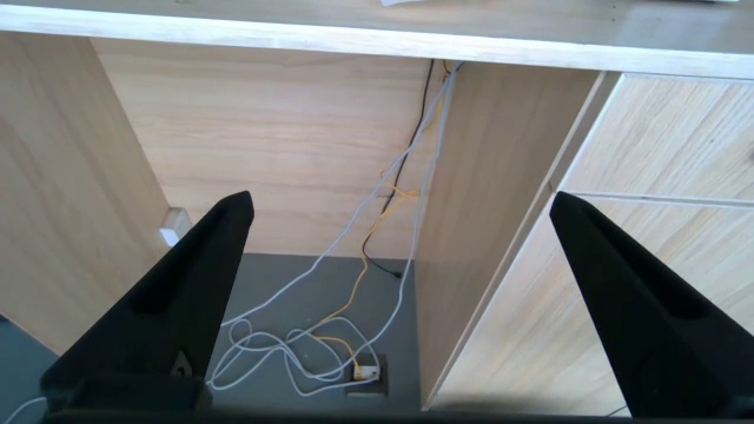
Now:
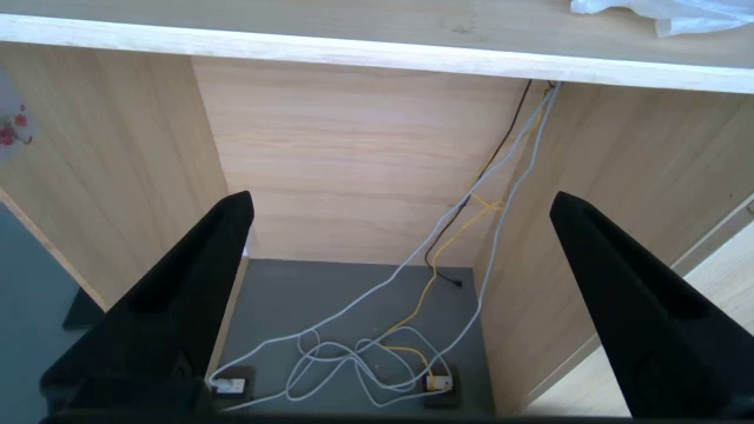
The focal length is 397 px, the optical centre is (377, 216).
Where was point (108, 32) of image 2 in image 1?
out of view
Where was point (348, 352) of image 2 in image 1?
[277, 342]
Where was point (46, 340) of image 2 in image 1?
out of view
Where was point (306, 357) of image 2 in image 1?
[236, 347]
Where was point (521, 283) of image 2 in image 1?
[435, 272]
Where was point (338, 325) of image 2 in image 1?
[272, 316]
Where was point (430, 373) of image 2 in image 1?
[356, 363]
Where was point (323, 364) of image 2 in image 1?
[251, 354]
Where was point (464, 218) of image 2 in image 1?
[395, 209]
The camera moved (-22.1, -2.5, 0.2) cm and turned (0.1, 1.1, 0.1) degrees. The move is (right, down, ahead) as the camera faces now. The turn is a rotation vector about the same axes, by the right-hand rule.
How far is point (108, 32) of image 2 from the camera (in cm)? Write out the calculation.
In image 1: out of view, so can't triangulate
Estimated depth ≈ 24.5 cm
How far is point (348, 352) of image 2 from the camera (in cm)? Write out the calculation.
In image 1: (277, 342)
Lens distortion: small
With the camera's turn undone = (277, 342) rotated by (-0.1, -1.1, -0.1) degrees = (269, 344)
Disparity in x = 269 − 348 = -79 px
Pixels from centre = 269 − 377 = -108 px
Depth = (focal length × move right − pixels from centre × move ahead) / disparity = (397 × (-22.1) − (-108) × 0.2) / (-79) = (-8773.7 − (-21.6)) / (-79) = -8752.1 / (-79) = 110.8 cm
